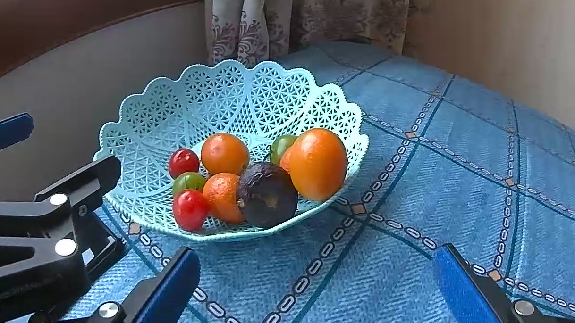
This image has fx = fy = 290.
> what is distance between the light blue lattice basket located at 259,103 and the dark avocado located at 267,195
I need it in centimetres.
15.2 centimetres
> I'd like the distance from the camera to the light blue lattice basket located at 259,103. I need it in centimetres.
29.6 centimetres
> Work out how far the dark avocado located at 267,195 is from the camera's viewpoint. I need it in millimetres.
172 millimetres
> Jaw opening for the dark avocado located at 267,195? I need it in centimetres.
3.6 centimetres
